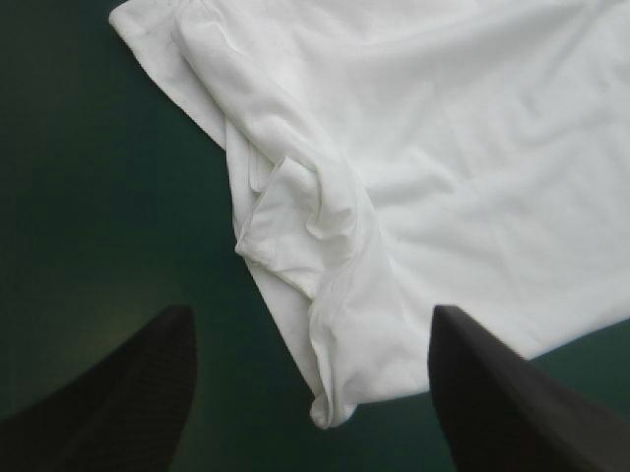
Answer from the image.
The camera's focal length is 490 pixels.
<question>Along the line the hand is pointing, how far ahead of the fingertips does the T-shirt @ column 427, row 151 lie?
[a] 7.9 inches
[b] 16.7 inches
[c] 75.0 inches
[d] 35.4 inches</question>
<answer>a</answer>
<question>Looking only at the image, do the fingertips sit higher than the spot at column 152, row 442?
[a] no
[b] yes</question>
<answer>b</answer>
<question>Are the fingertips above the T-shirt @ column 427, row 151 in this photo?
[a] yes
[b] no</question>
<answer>b</answer>
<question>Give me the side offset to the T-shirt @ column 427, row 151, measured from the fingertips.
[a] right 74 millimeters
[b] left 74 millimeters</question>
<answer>a</answer>
